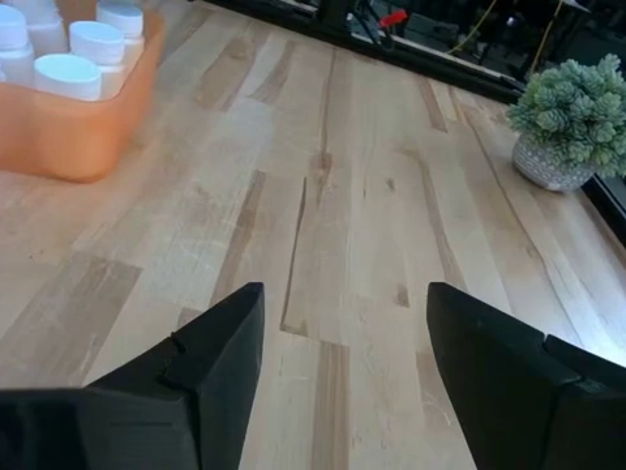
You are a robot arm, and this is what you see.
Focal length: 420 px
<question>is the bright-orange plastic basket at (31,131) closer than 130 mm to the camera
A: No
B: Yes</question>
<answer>A</answer>
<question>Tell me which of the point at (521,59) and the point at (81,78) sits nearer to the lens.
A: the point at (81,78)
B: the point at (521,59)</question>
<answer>A</answer>
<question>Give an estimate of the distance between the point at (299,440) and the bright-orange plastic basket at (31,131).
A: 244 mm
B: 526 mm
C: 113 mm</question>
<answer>A</answer>
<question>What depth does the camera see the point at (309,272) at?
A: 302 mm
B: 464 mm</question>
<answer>A</answer>
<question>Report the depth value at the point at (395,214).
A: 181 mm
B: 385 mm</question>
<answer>B</answer>
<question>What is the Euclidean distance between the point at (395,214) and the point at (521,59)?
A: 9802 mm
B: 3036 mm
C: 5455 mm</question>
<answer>C</answer>
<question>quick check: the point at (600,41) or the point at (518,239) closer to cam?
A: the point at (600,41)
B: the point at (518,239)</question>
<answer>B</answer>
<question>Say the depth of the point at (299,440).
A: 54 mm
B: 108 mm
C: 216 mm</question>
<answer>C</answer>
